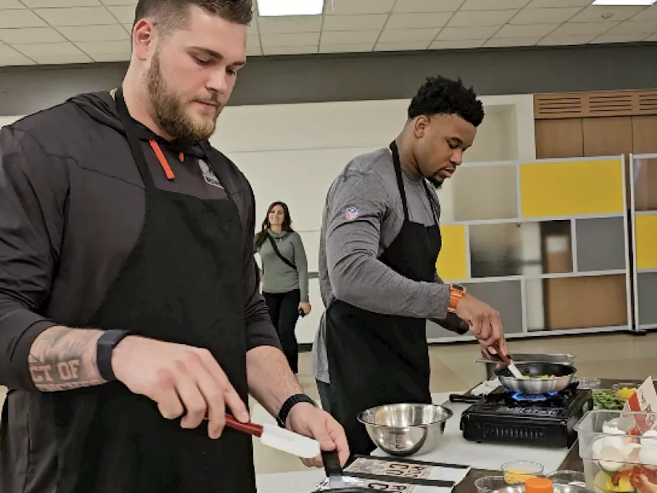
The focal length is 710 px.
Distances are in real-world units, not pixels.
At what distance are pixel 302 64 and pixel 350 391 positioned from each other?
6.40 meters

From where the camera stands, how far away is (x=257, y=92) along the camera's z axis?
8.05m

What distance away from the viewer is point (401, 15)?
22.1ft

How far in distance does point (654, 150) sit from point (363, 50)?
3.49 m

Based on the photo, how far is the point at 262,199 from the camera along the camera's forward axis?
7652 millimetres

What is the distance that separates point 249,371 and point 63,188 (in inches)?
20.1

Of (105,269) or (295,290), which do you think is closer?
(105,269)

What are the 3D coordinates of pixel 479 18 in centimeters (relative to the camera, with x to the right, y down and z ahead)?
(149, -225, 698)

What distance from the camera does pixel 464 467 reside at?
1.65m

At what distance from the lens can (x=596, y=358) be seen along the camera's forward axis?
6.50 m

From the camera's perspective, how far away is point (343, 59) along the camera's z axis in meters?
8.10

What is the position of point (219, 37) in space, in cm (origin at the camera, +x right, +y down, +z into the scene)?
(-17, -33, 111)

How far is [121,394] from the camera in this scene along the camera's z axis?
1.07m

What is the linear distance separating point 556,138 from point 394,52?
208 cm

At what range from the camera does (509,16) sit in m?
6.96

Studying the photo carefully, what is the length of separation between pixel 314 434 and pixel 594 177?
7.01 meters

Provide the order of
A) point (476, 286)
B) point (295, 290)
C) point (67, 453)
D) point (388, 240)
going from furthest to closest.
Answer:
point (476, 286) > point (295, 290) > point (388, 240) > point (67, 453)

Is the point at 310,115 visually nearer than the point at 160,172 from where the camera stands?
No

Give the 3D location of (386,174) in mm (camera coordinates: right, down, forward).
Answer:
(189, -238, 2323)

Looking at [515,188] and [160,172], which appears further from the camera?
[515,188]

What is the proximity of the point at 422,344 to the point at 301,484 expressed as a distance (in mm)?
1624

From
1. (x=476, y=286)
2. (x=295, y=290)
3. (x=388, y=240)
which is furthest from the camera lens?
(x=476, y=286)

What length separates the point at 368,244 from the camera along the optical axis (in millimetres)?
2136
